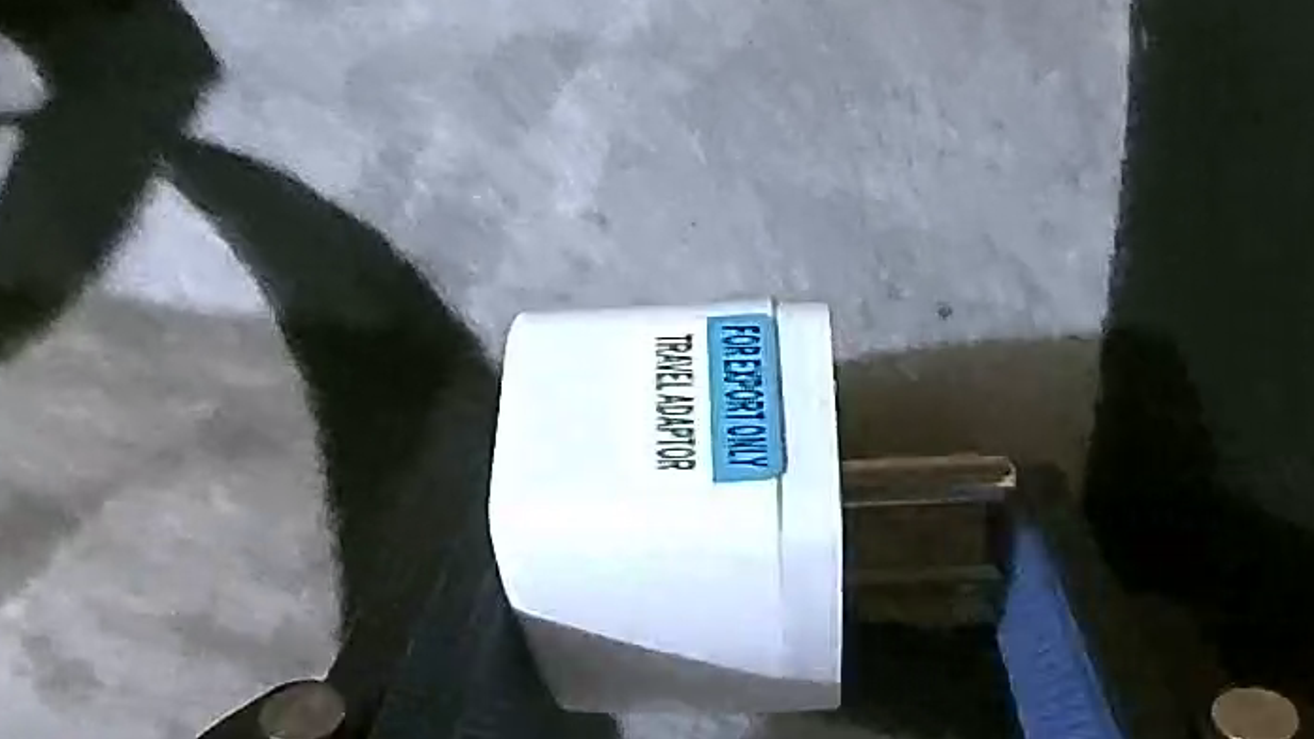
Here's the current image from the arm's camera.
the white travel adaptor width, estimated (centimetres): 2.8
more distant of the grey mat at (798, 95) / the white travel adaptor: grey mat
